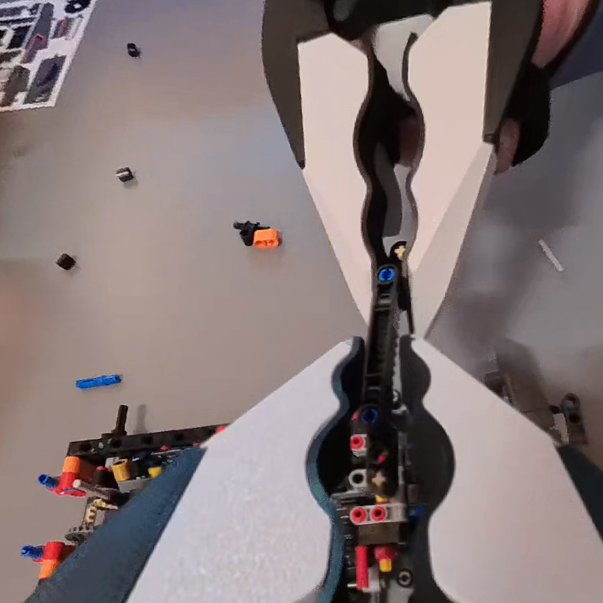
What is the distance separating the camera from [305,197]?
37.2 cm

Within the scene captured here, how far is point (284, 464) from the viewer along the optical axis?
0.089 meters

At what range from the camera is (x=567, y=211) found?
31.2 cm

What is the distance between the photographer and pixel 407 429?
15.7cm

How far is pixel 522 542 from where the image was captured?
6.8 centimetres
